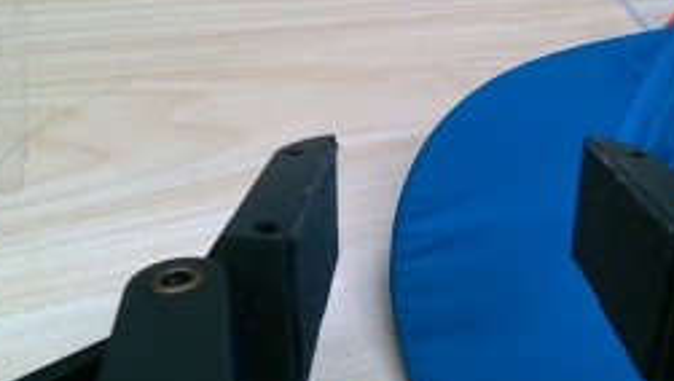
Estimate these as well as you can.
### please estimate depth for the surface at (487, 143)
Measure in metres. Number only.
0.162

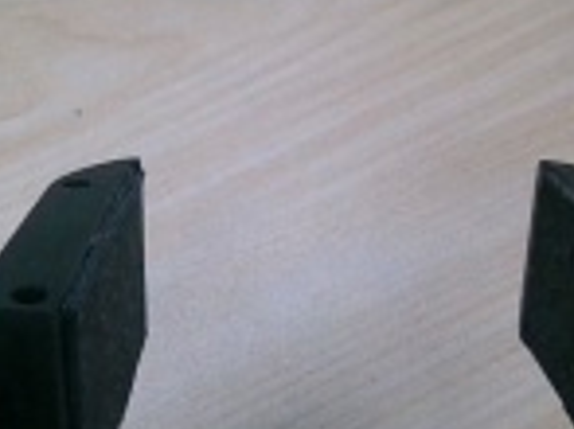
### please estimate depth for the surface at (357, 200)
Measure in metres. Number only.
0.158

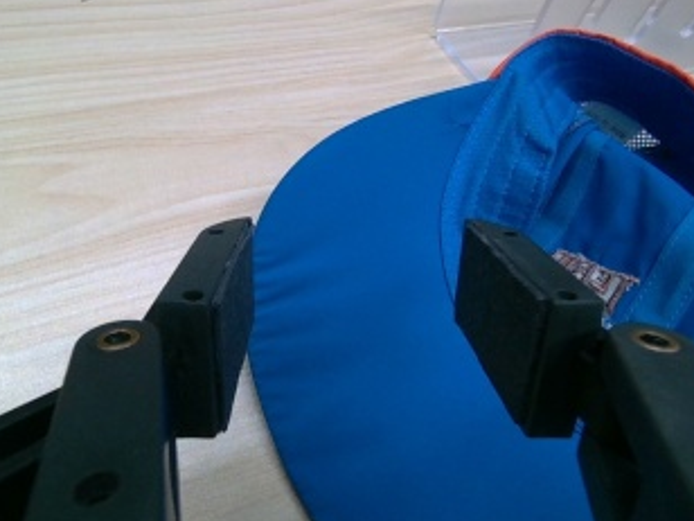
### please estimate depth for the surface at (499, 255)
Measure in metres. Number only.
0.092

